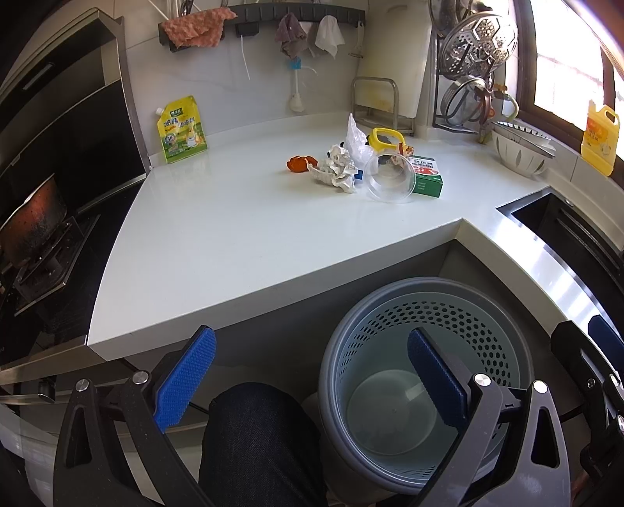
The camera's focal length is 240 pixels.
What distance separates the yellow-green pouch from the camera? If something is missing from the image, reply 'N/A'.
approximately 521 mm

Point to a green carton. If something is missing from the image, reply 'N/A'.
[427, 179]

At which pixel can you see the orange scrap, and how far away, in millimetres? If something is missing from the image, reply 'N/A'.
[298, 164], 379 mm

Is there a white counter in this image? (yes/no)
yes

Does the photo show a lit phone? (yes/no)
no

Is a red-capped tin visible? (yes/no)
no

